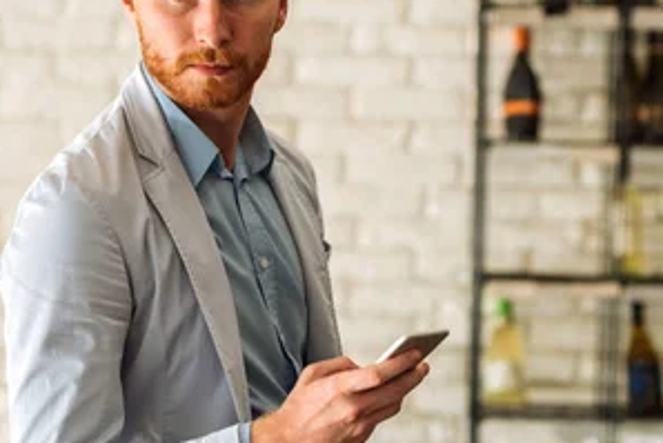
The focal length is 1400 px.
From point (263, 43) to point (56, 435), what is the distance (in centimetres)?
45

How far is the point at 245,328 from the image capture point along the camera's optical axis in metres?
1.43

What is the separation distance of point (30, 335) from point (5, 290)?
0.06 m

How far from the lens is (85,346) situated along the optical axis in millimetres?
1235

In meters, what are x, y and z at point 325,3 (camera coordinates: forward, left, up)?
(3.25, 0.01, 0.50)

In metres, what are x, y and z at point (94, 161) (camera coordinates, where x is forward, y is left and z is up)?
(1.32, 0.22, 0.06)

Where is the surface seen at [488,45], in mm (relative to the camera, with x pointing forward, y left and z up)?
(3270, -366, 410)

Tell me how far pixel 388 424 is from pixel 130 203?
2.06 meters

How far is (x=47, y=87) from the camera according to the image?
3.22m

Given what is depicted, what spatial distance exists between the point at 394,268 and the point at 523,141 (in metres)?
0.42

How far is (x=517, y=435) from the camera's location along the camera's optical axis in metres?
3.33

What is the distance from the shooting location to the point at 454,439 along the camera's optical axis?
3289 millimetres

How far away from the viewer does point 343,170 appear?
10.7 ft

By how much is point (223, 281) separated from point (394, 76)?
1986 millimetres

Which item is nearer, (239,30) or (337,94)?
(239,30)

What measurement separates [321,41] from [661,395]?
3.76 feet

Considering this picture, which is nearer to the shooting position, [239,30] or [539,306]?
[239,30]

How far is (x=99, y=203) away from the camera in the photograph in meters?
1.29

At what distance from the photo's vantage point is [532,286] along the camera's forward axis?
3102mm

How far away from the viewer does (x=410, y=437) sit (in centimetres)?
328
